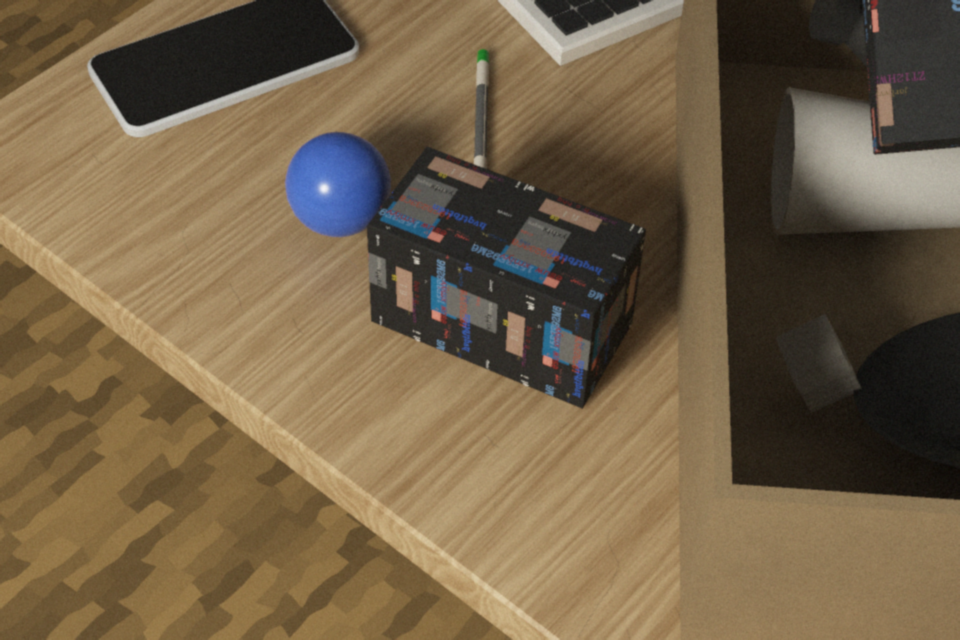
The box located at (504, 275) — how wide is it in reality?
around 0.096 m
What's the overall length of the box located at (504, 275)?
around 0.146 m
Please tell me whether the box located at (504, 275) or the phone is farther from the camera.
the phone
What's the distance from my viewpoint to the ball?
around 0.866 m
